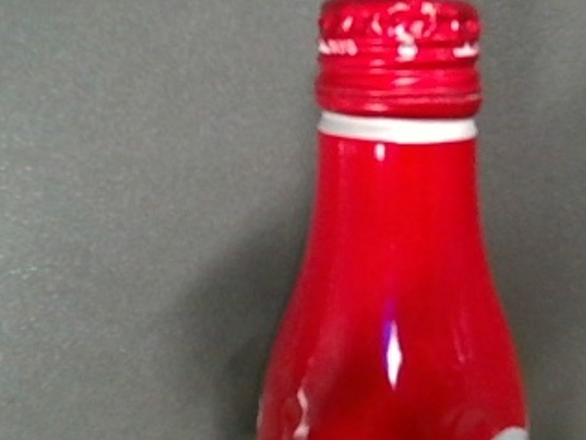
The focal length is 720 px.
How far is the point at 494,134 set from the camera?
145 mm

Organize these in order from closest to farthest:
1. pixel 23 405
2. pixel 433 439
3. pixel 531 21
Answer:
pixel 433 439 → pixel 531 21 → pixel 23 405

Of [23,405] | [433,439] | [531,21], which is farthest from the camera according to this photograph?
[23,405]

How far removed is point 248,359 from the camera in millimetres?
160

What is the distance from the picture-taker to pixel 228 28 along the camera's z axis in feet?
0.47

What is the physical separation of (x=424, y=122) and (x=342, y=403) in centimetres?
5.0

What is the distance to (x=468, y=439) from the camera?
0.12 meters

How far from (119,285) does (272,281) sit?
32 mm

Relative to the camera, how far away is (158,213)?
0.500 ft

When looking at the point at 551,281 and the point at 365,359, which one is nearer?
the point at 365,359

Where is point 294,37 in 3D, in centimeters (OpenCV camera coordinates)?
(0.1, -3.6, 14.3)

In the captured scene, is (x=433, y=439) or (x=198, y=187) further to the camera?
(x=198, y=187)

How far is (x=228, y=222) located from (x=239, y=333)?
0.03m

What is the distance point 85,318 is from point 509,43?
106mm

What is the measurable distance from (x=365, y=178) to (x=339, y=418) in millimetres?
41

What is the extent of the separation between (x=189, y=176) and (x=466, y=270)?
2.38 inches

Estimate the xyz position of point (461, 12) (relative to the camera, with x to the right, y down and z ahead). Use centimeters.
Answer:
(2.9, -3.6, 11.9)

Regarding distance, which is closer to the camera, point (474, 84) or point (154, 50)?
point (474, 84)

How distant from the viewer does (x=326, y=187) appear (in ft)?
0.43

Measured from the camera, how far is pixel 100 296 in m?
0.16

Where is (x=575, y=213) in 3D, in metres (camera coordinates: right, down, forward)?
(0.061, -0.001, 0.147)

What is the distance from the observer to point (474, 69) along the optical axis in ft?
0.41

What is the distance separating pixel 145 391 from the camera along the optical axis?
162 mm
